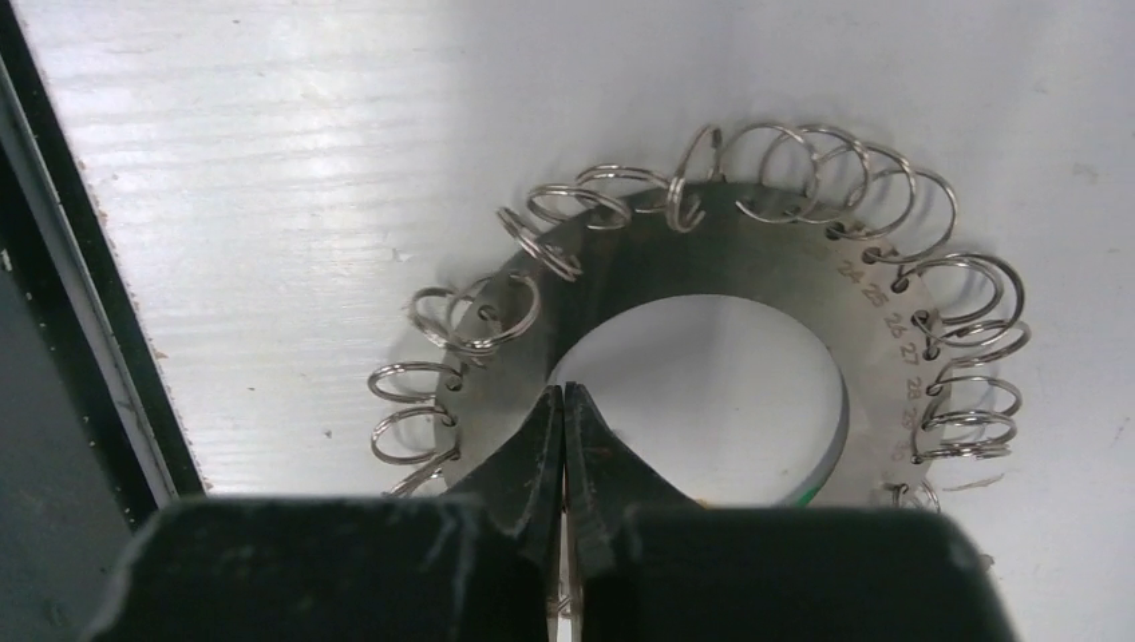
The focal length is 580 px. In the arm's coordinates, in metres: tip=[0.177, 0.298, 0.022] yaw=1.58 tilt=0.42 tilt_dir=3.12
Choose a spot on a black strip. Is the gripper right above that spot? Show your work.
Black strip: pixel (97, 257)
Where the gripper would land: (563, 382)
Gap right in the picture ≈ -0.116 m
Gap up in the picture ≈ 0.035 m
Picture right, in the arm's axes = (cos(yaw), sin(yaw)) = (cos(1.58), sin(1.58)) = (-0.009, 1.000)
Picture up, in the arm's axes = (-sin(yaw), cos(yaw)) = (-1.000, -0.009)
Move = gap right × picture right + gap up × picture up = -0.116 × (-0.009, 1.000) + 0.035 × (-1.000, -0.009) = (-0.034, -0.116) m
Goal = tip + move = (0.177, 0.298) + (-0.034, -0.116) = (0.143, 0.182) m
Length of the move = √((-0.034)² + (-0.116)²) = 0.121 m
Lined up (within 0.02 m)? 0.121 ≥ 0.02, so no
